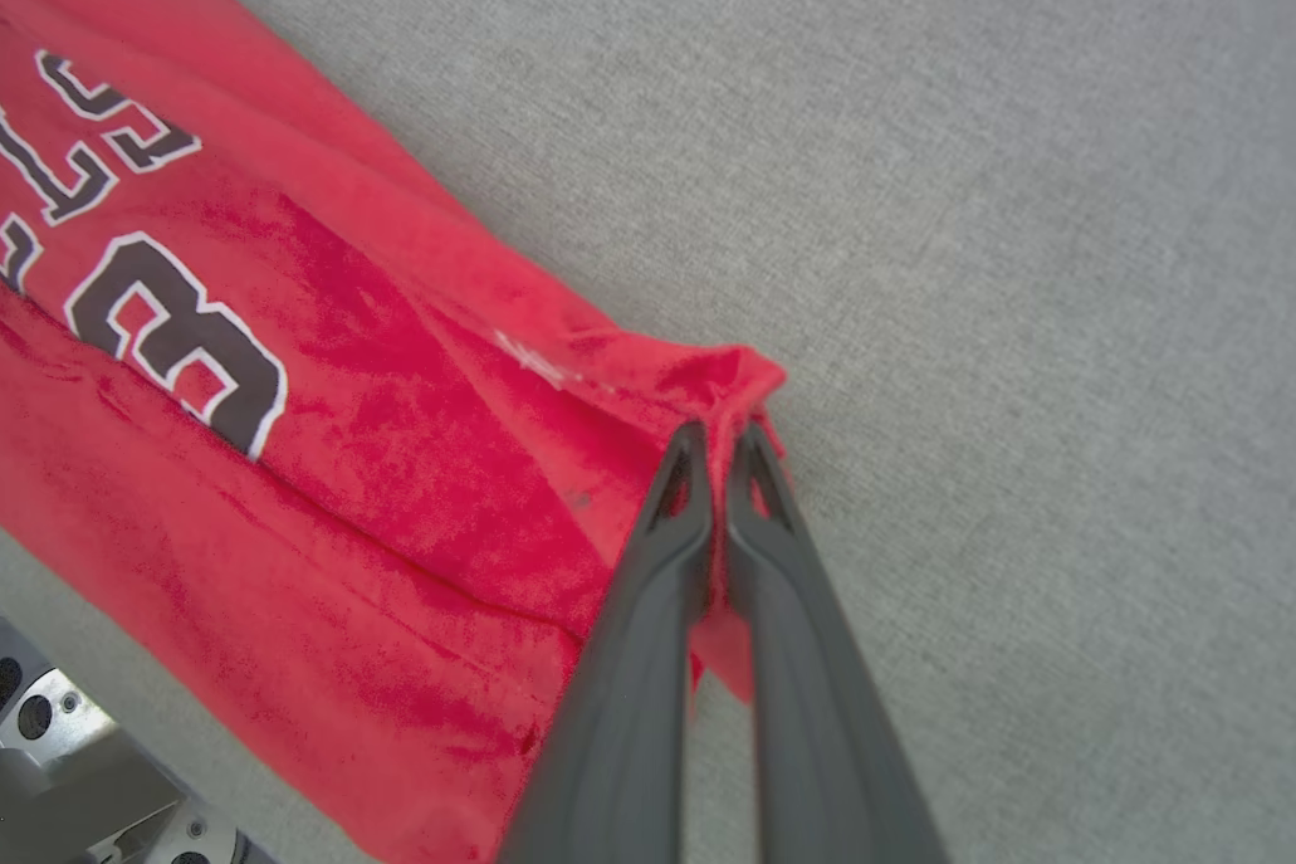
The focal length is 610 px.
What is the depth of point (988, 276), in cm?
17.7
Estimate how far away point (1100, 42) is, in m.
0.19
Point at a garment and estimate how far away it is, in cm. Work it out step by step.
Location: (347, 541)
Edge pixels: (77, 589), (385, 135)
Apparent size = √((385 - 77)² + (589 - 135)²) = 549 px
True size ≈ 15.8 cm
Distance = focal length × true size / apparent size = 610 × 15.8 / 549 = 17.6 cm
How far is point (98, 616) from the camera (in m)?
0.18
